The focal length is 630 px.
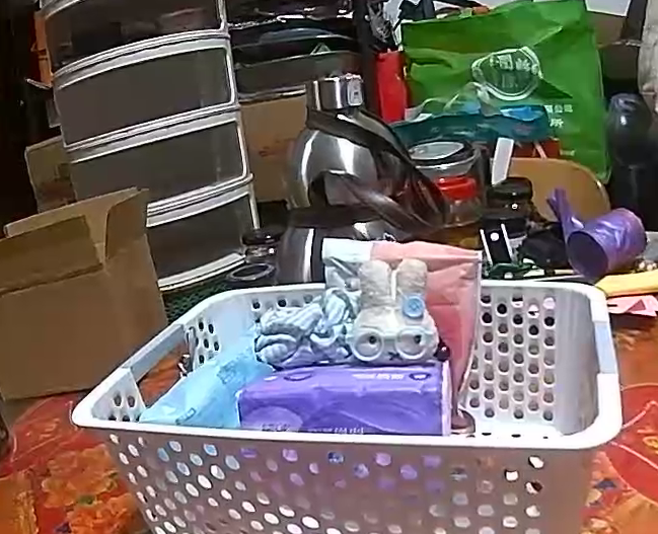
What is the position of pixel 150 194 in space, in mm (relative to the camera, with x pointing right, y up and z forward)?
(-217, 98, 745)

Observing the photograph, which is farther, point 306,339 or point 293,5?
point 293,5

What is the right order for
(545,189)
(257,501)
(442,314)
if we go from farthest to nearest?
(545,189) > (442,314) > (257,501)

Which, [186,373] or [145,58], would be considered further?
[145,58]

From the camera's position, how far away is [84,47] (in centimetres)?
76.8

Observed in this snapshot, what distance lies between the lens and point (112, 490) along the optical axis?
1.576ft

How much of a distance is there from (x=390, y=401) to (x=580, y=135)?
3.171 ft

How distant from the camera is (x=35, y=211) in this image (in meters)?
1.31

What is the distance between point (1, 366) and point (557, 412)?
24.50 inches

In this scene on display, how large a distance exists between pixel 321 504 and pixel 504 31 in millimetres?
1057

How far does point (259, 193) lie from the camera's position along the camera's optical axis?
1.19m

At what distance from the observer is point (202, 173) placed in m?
0.77

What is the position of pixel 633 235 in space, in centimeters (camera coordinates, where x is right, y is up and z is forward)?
(35.4, 5.4, 68.3)

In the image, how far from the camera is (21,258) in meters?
0.63

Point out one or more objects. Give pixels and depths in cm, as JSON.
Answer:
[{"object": "pink pack", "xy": [455, 303], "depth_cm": 43.9}, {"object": "purple tissue pack", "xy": [344, 399], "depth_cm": 34.7}, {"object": "white perforated basket", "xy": [359, 511], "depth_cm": 28.9}, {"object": "light blue pack", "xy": [207, 394], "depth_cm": 41.5}, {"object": "blue striped cloth", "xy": [298, 333], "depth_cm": 39.2}, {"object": "grey plush toy", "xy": [394, 313], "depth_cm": 36.9}]

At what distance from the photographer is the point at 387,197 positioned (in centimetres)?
55.2

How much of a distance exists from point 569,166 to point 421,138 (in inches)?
11.34

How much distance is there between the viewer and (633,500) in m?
0.36
